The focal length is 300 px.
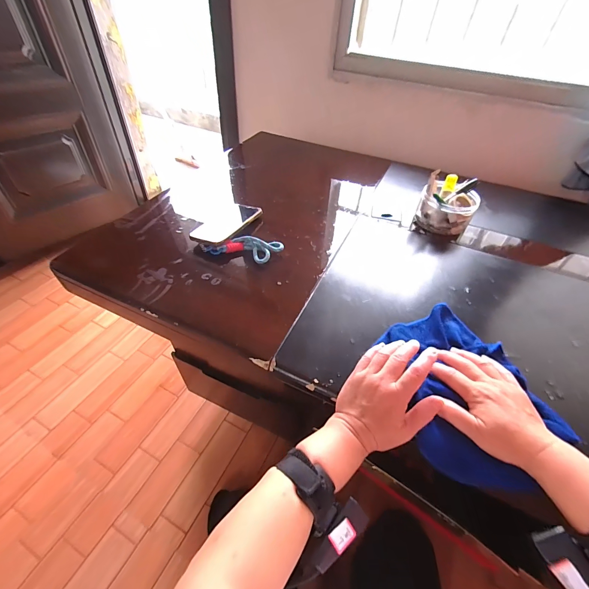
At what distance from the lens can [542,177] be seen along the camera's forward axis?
0.898m

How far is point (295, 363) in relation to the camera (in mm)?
421

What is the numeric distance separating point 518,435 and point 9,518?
50.10 inches

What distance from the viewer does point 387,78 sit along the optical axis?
3.033 ft

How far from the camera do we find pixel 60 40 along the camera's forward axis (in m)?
1.300

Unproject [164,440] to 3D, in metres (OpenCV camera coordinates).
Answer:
(-0.449, 0.506, 1.030)

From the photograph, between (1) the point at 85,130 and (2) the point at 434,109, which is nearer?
(2) the point at 434,109

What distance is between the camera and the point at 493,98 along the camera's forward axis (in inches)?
32.75

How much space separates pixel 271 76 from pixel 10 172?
4.259ft

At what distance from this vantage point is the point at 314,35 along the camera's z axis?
957mm

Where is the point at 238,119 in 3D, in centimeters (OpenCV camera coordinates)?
(-23.8, -74.5, 126.5)

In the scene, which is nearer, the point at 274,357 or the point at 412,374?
the point at 412,374

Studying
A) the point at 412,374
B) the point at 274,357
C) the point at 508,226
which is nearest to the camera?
the point at 412,374

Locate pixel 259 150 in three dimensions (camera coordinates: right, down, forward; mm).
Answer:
(-126, -519, 1069)

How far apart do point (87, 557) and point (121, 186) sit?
69.97 inches

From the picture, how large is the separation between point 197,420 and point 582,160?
140.0cm

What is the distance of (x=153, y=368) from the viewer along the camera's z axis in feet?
3.915

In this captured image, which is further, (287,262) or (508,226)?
(508,226)

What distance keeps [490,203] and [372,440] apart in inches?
31.85

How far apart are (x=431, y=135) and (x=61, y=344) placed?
164.0 cm

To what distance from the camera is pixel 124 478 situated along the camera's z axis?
947 mm

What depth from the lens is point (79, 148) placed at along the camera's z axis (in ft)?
5.001

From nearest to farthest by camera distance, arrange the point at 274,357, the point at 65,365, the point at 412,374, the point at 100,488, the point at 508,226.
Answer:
the point at 412,374, the point at 274,357, the point at 508,226, the point at 100,488, the point at 65,365
